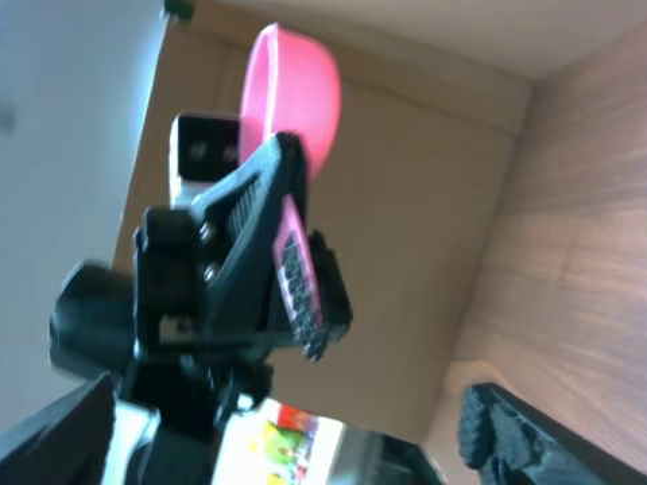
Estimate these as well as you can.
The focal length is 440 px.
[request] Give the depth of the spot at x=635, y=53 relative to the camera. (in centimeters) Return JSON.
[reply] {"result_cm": 64.2}
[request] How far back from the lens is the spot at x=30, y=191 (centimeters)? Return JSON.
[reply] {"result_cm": 232.9}
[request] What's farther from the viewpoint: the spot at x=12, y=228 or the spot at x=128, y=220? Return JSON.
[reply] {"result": "spot at x=12, y=228"}
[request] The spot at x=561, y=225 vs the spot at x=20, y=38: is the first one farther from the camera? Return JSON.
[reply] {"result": false}
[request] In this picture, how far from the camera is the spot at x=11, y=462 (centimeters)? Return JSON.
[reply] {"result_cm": 5.8}
